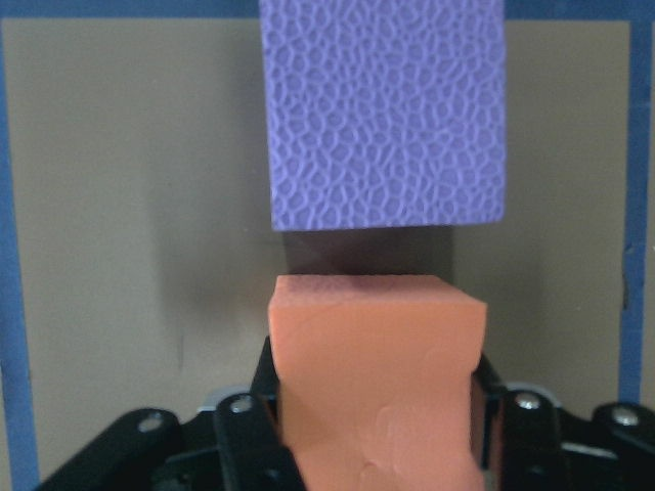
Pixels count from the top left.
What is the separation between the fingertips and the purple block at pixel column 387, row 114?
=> 83 millimeters
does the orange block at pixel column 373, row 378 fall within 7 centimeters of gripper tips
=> Yep
